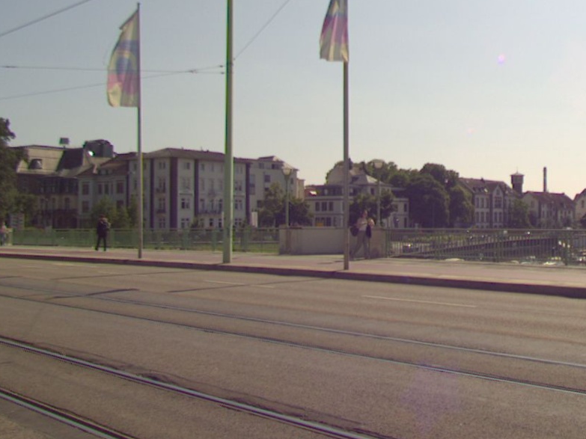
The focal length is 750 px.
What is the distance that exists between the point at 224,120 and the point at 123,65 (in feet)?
21.8

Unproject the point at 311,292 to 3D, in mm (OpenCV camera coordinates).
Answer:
(480, 1622, 17278)

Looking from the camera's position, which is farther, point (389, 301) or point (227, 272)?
point (227, 272)

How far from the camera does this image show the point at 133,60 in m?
30.9

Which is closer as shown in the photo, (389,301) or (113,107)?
(389,301)

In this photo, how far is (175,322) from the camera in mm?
11069

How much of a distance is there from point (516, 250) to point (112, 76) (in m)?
17.2

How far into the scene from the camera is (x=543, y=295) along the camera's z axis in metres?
15.8

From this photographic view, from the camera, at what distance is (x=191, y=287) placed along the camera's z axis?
1908cm

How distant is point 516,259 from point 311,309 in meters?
11.1

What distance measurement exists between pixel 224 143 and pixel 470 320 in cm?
1634

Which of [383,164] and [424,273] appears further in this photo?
[383,164]

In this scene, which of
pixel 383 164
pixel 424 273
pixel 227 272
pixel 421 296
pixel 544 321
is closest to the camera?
pixel 544 321

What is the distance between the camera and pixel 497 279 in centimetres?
1790

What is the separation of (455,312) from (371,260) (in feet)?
47.0

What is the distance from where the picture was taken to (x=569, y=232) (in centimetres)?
2094

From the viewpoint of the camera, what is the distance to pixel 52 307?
45.6ft

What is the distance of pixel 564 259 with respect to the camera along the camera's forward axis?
21.0 m

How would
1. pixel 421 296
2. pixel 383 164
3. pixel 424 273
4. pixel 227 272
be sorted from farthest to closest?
pixel 383 164 → pixel 227 272 → pixel 424 273 → pixel 421 296

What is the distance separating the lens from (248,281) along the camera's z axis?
70.2 ft

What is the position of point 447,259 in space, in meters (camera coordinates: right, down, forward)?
(5.18, 1.32, 24.48)

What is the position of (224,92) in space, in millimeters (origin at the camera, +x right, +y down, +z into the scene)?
(-2245, -4241, 26318)

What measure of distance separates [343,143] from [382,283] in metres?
4.36
